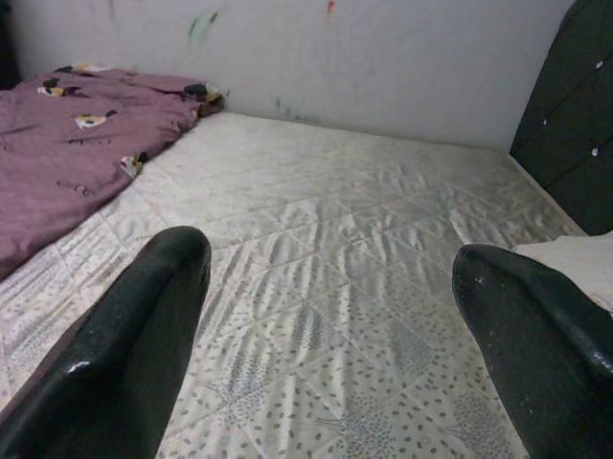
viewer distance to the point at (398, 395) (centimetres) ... 51.1
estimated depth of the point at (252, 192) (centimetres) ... 94.0
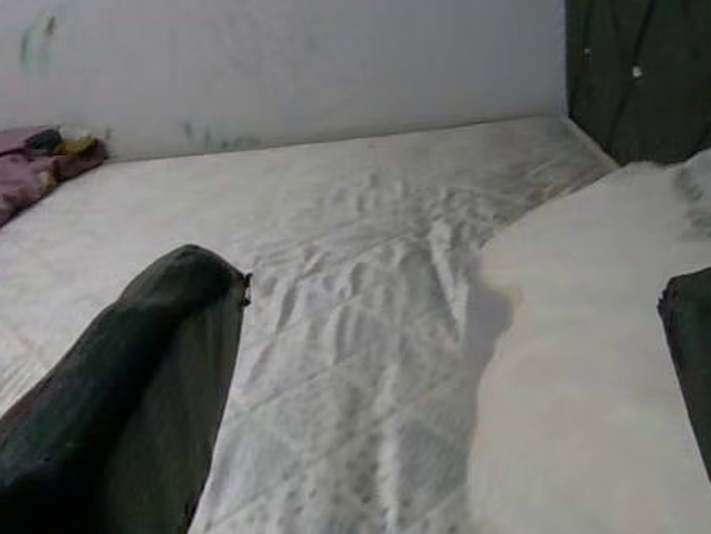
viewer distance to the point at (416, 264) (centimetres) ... 84.7
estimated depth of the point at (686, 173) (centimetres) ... 53.9
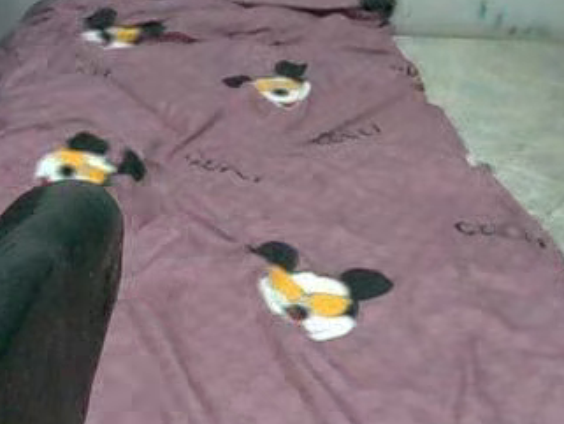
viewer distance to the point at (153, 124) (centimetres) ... 92.0
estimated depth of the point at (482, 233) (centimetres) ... 76.7
